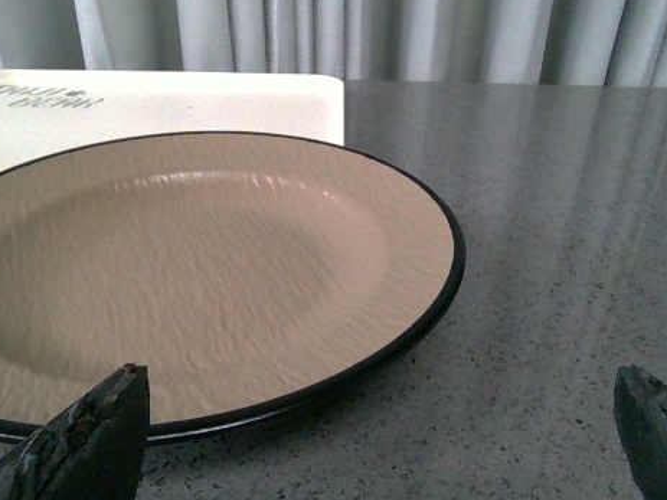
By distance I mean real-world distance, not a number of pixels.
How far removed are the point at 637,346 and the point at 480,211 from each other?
13.8cm

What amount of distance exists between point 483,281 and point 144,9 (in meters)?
0.529

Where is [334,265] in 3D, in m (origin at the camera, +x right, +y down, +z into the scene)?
(0.001, 0.007, 0.256)

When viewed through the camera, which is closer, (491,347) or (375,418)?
(375,418)

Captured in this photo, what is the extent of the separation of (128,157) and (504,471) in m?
0.236

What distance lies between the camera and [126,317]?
0.233 m

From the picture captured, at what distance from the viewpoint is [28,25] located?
642mm

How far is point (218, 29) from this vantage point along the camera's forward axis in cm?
61.9

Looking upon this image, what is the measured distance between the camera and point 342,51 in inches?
24.96

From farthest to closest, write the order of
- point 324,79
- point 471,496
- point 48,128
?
point 324,79 > point 48,128 > point 471,496

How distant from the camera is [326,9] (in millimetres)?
606

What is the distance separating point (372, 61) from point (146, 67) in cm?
26.1

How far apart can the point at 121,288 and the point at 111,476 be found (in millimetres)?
174

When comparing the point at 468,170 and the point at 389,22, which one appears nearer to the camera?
the point at 468,170

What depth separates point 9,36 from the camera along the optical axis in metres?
0.636

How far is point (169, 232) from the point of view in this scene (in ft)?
0.932

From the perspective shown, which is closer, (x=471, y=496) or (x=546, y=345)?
(x=471, y=496)

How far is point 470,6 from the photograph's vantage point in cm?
63.8

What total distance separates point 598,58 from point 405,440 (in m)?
0.586

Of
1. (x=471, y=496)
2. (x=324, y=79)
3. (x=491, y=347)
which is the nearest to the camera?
(x=471, y=496)

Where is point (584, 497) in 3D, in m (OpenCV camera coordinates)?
(0.080, 0.079, 0.183)

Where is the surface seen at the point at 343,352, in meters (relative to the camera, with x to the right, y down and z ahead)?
(0.003, 0.031, 0.177)

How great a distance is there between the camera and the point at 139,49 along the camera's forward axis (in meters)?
0.648
